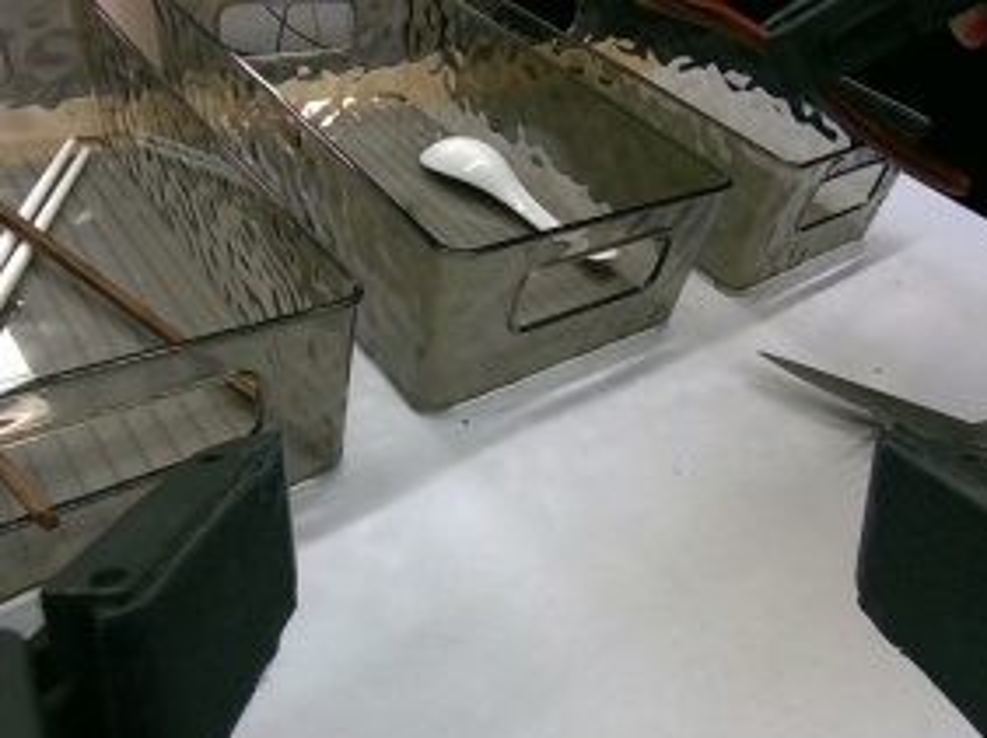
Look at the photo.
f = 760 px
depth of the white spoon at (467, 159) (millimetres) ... 414
